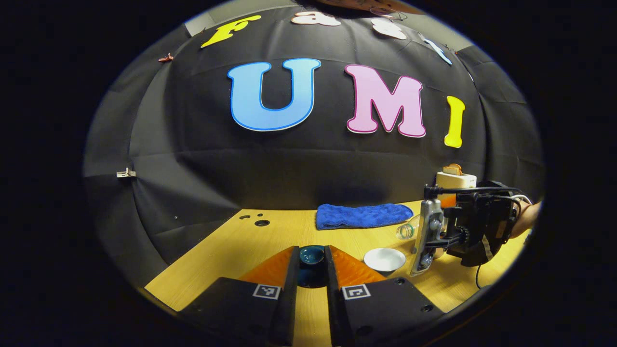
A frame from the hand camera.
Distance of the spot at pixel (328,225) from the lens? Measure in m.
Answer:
About 0.464 m.
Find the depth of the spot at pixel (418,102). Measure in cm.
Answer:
About 42.8 cm.
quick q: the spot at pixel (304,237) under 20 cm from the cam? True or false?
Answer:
False.
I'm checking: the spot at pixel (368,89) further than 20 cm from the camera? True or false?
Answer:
True.
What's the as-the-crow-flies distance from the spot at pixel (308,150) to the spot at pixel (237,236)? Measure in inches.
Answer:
About 15.0 in.
